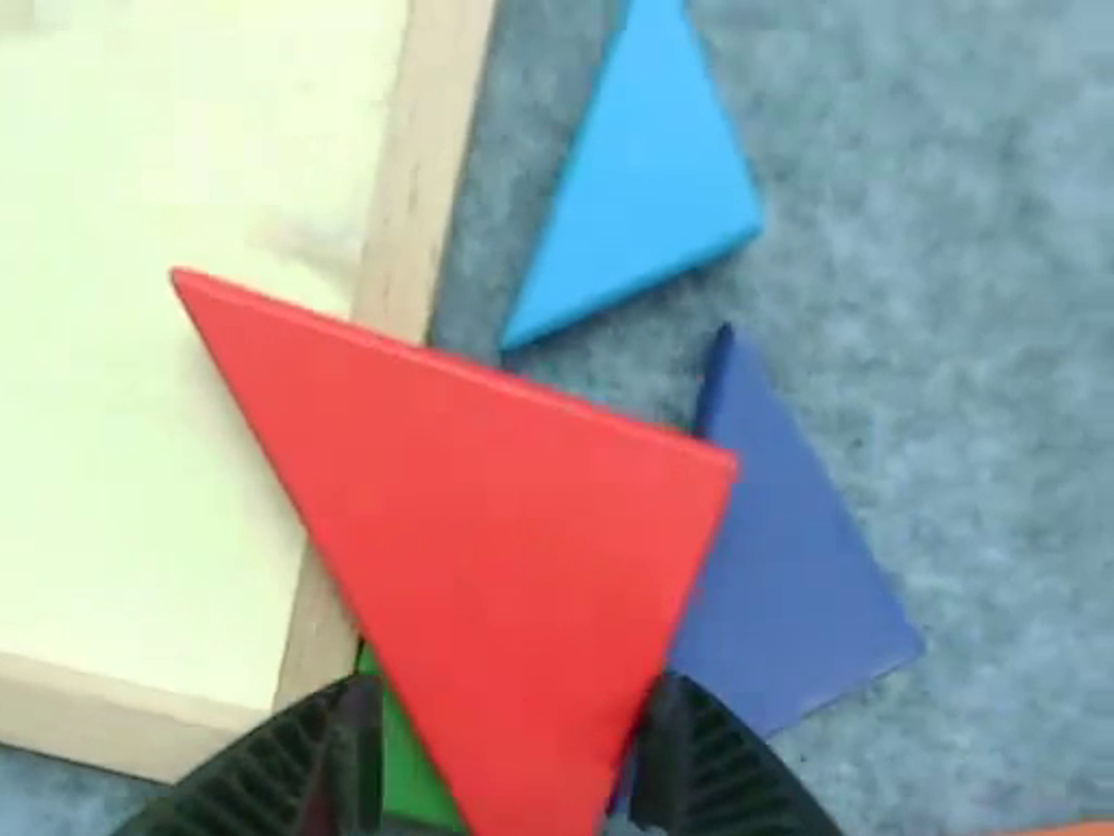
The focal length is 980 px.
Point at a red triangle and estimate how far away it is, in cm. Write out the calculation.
Location: (512, 534)
Edges: (356, 612), (681, 435)
Size in the image = √((681 − 356)² + (612 − 435)²) = 370 px
Actual size ≈ 4.5 cm
Distance = focal length × actual size ÷ size in the image = 980 × 4.5 ÷ 370 = 11.9 cm
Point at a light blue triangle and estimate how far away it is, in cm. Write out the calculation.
Location: (658, 197)
Edges: (565, 163), (755, 233)
Size in the image = √((755 − 565)² + (233 − 163)²) = 202 px
Actual size ≈ 2.4 cm
Distance = focal length × actual size ÷ size in the image = 980 × 2.4 ÷ 202 = 11.6 cm
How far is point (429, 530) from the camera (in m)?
0.120
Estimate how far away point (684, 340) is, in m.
0.131
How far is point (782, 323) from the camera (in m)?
0.129
